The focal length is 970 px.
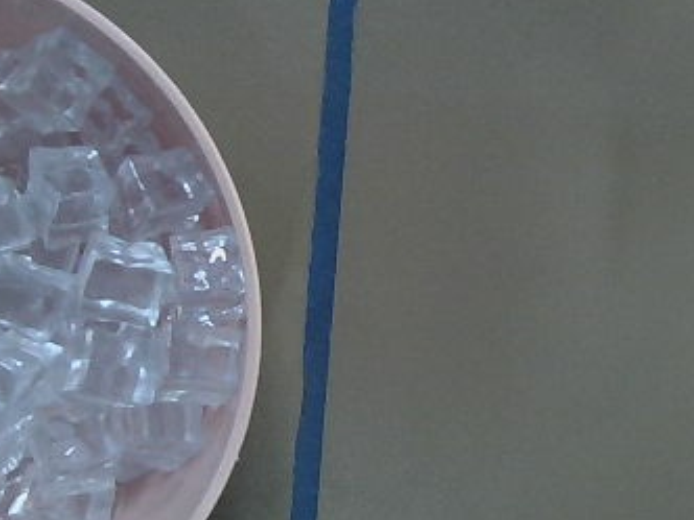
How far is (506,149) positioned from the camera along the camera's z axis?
34.8 cm

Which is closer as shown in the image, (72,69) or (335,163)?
(72,69)

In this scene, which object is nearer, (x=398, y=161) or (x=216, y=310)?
(x=216, y=310)

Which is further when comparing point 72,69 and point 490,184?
point 490,184

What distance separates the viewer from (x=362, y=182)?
35.2 centimetres

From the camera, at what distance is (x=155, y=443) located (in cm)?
30.9

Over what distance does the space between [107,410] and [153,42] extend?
13.4cm

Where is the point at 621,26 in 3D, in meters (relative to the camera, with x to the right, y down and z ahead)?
(0.098, -0.084, 0.344)

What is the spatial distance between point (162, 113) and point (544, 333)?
15.7 cm

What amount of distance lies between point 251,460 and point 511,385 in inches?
3.93

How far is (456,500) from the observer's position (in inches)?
13.96

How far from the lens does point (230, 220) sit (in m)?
0.266

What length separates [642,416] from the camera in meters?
0.349

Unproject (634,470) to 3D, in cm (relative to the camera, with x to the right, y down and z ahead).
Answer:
(10.7, 7.8, 35.0)

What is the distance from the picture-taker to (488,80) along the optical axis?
0.347m

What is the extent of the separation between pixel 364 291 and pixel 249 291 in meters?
0.099

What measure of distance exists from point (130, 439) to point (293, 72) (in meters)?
0.141

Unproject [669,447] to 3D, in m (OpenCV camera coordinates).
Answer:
(0.120, 0.070, 0.349)

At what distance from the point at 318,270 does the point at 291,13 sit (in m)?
0.092

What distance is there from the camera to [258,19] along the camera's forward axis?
0.351 metres

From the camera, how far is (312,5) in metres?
0.350
